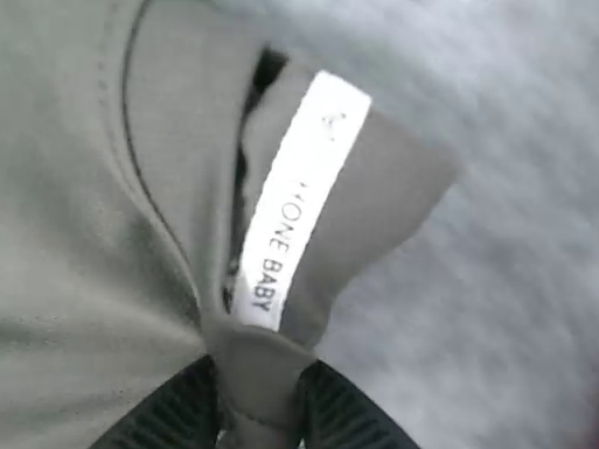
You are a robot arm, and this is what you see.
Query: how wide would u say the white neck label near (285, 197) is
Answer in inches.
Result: 0.5 inches
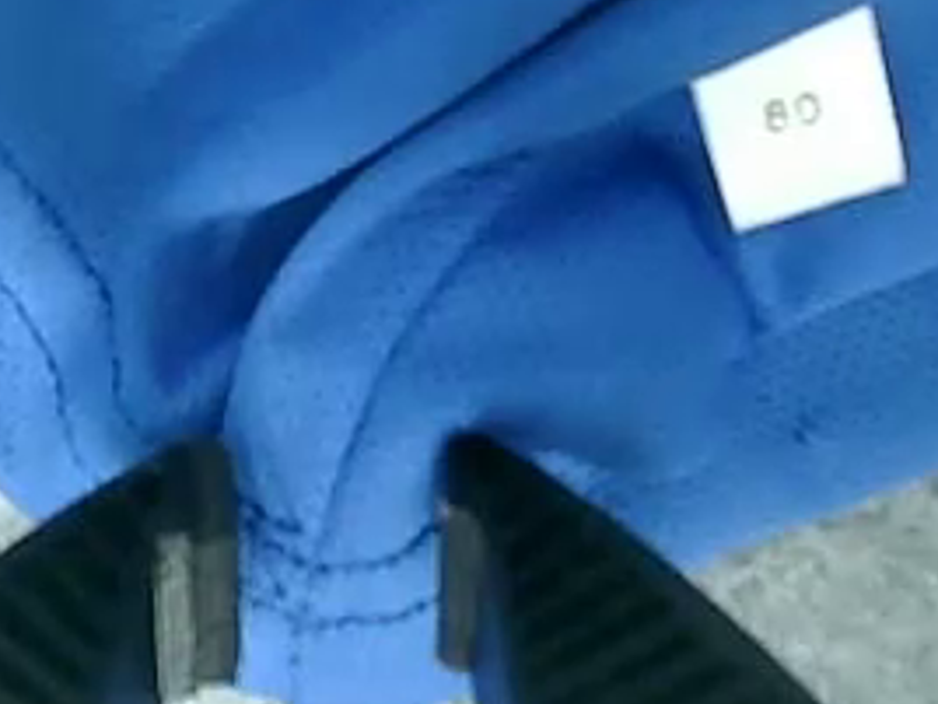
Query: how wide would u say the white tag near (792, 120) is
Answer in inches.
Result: 0.6 inches
